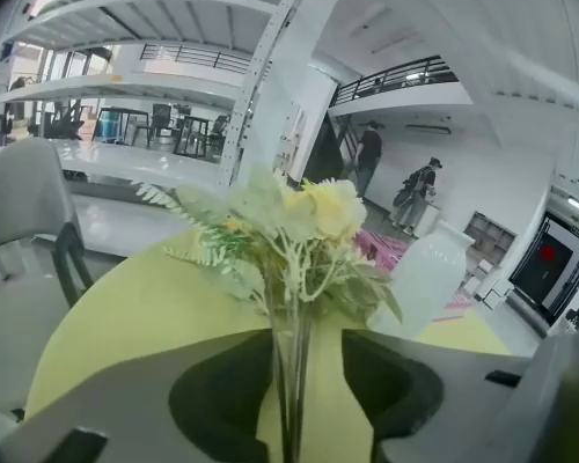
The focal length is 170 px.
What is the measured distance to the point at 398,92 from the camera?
2706 millimetres

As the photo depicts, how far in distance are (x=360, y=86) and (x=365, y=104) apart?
1.717 meters

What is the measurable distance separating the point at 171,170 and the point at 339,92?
24.387ft

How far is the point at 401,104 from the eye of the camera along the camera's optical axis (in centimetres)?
268.8

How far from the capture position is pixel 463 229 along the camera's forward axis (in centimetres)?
234.9

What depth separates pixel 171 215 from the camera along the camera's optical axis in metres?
1.289

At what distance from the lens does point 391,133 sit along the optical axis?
4.136m

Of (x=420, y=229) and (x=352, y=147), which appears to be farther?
(x=352, y=147)

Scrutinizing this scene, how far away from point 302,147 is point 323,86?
4.399 ft

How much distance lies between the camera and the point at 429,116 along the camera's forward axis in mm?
2967

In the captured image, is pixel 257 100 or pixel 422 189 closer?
pixel 257 100

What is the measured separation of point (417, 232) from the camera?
2.996m

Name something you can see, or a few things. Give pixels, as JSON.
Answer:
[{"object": "stems", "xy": [290, 374]}]

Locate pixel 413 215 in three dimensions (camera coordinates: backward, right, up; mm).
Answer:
(-3111, 2581, 359)

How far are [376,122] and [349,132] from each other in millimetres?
919

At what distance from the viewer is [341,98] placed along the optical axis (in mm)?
5517

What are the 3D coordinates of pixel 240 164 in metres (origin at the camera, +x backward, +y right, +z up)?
(-1.148, -0.338, 0.452)
